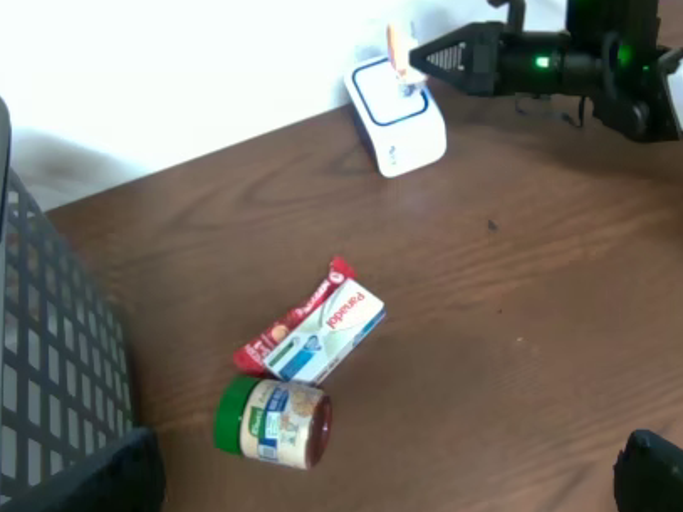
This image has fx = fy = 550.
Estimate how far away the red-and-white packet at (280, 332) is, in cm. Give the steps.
Physical size: about 15.3 cm
Endpoints: (241, 370), (349, 268)
Apparent size = sqrt((349 - 241)^2 + (370 - 268)^2) = 149 px
Depth = focal length * physical size / apparent size = 550 * 15.3 / 149 = 56.5 cm
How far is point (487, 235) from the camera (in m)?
0.61
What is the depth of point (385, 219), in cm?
63.4
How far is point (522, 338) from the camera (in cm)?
53.9
